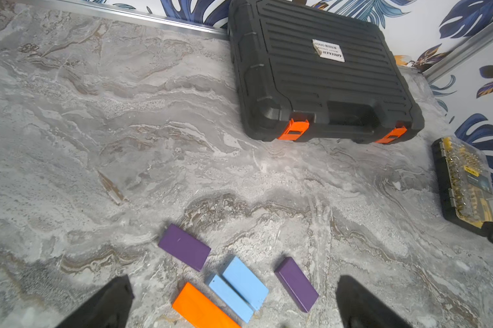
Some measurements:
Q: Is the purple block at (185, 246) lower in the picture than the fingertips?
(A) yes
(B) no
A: (B)
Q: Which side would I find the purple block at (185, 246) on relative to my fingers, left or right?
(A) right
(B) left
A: (B)
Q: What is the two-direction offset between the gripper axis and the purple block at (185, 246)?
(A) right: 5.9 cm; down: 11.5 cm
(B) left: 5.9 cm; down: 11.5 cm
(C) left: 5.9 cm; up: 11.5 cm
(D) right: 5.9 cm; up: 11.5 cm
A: (B)
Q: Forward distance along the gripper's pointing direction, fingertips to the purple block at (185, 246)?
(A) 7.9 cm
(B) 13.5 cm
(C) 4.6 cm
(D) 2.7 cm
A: (B)
